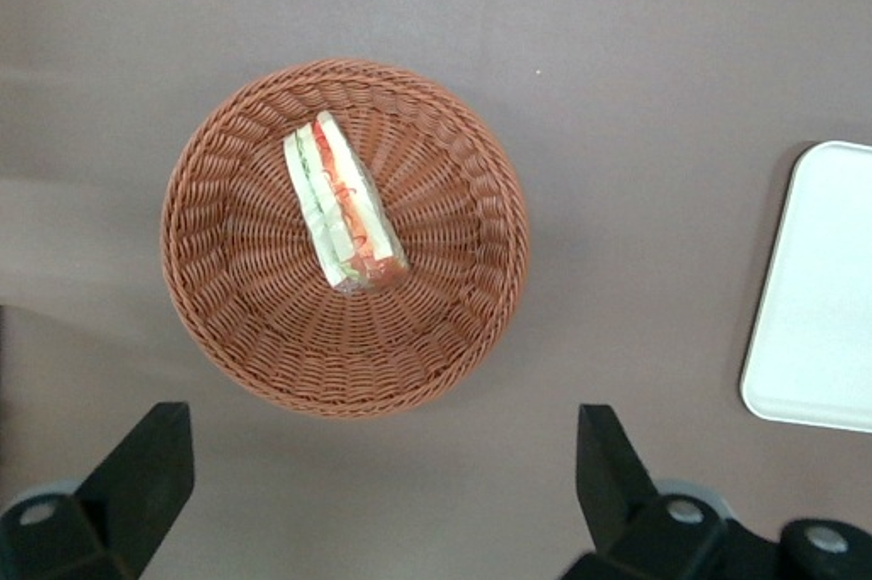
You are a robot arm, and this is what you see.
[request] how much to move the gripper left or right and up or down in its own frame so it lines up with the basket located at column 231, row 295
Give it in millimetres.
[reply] left: 164, down: 93
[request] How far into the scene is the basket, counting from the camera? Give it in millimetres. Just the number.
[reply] 566
